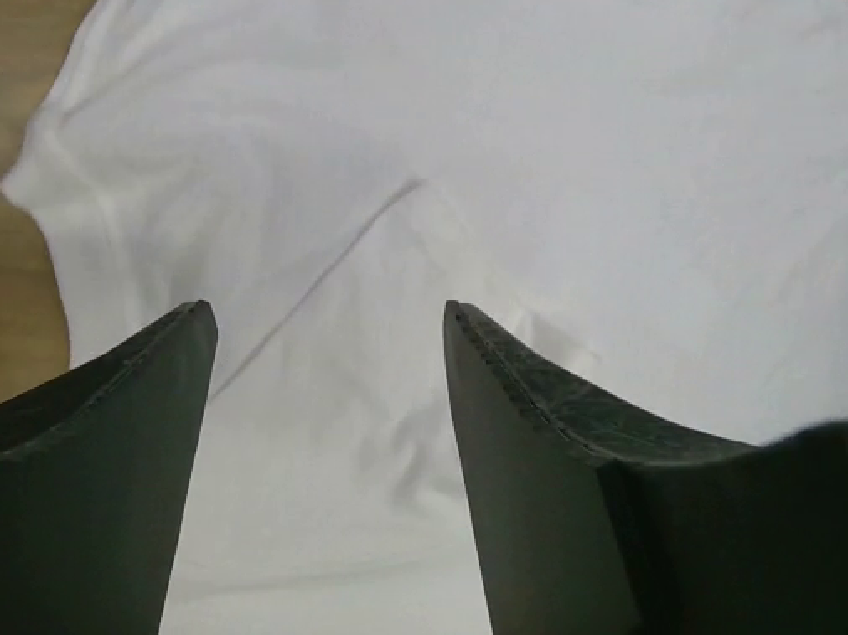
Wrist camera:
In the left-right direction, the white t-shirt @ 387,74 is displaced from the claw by 21 mm right.
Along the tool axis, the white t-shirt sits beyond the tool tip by 151 mm.
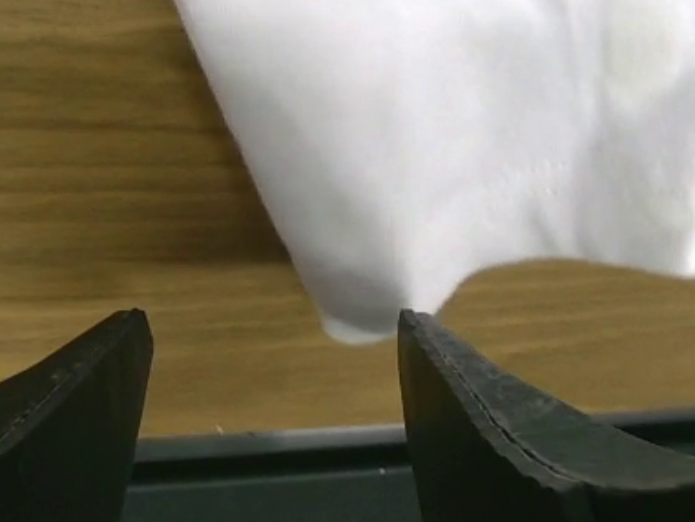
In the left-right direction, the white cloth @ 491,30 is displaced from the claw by 41 mm right.
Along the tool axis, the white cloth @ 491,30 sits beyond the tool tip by 32 mm.
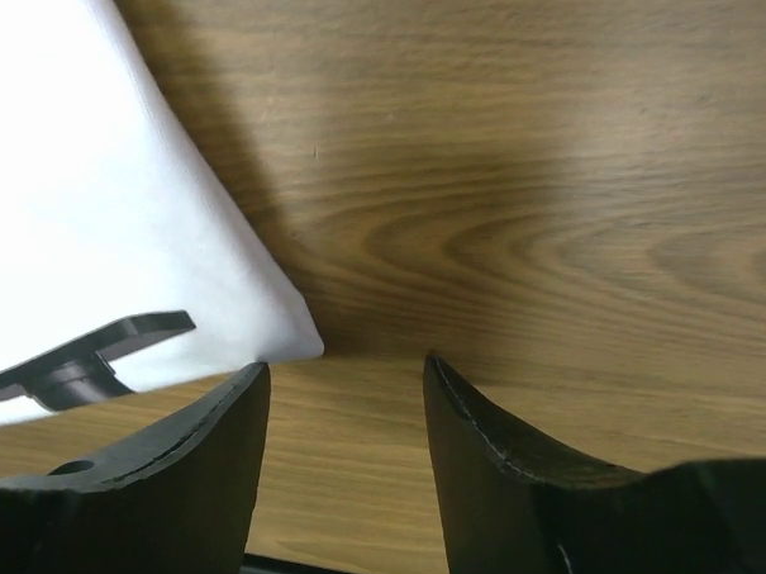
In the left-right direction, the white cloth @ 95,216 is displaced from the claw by 63 mm left.
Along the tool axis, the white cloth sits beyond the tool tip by 19 mm.
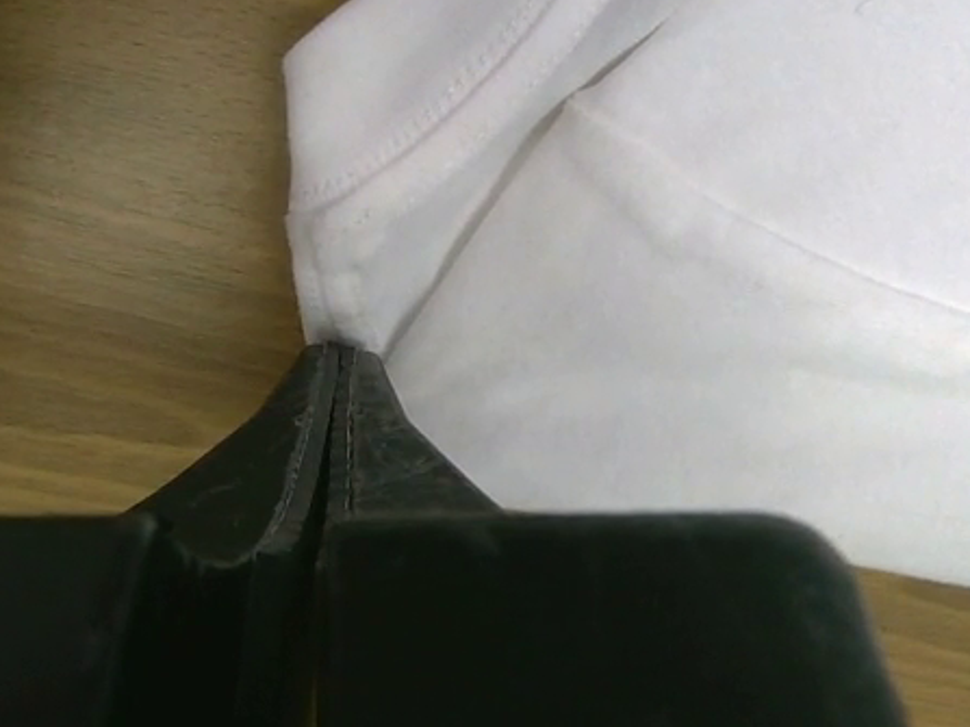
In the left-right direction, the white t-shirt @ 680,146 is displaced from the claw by 55 mm right.
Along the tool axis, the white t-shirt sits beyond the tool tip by 19 mm.
